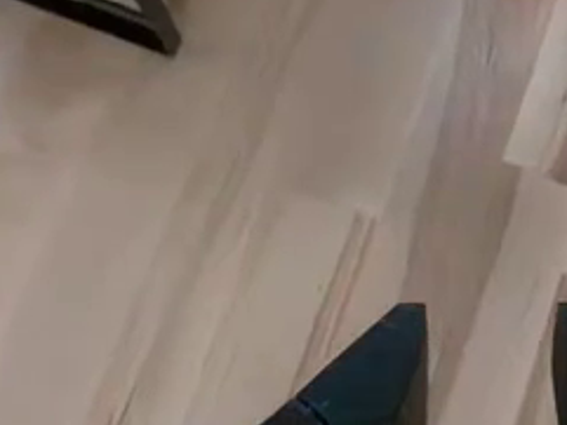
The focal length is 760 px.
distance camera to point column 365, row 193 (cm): 35
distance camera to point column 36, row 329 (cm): 35
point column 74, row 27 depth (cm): 37
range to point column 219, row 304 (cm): 35
